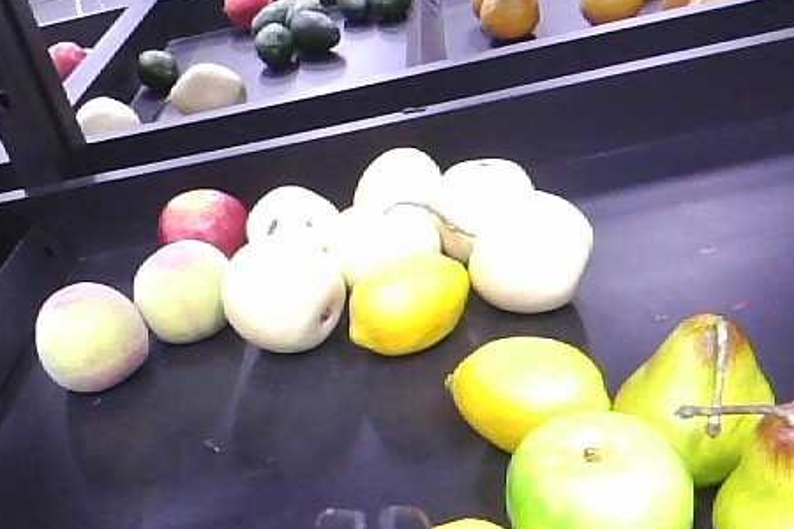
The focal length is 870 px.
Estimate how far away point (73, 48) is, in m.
1.326
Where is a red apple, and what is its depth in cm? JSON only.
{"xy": [210, 216], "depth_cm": 70.7}
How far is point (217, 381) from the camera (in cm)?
61.4
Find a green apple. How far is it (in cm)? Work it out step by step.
Position in the image: (599, 482)
Endpoints: (507, 504), (692, 504)
Span in the image = 692 - 507 = 185 px
Real span ≈ 7.7 cm
Distance from the camera = focal length · real span / span in the image = 870 · 7.7 / 185 = 36.2 cm
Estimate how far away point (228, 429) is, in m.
0.565
